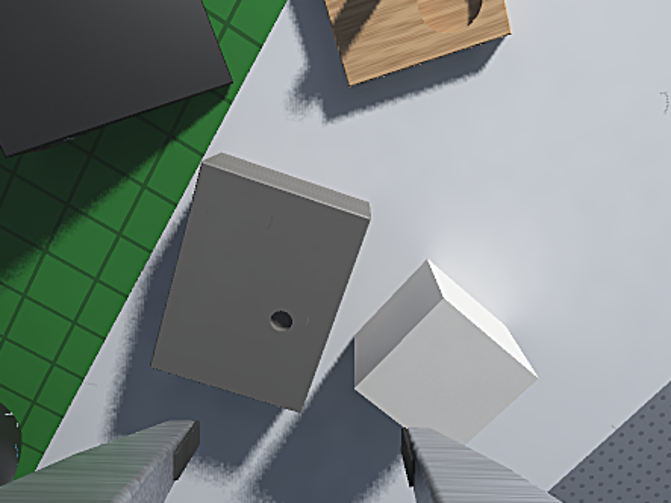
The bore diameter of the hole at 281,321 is 8 mm.
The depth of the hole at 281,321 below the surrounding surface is 3 mm.
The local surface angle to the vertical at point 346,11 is 90 degrees.
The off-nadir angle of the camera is 16 degrees.
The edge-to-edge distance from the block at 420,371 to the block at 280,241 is 14 mm.
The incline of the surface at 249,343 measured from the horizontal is 0 degrees.
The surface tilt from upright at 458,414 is 90 degrees.
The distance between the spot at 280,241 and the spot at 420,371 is 69 mm.
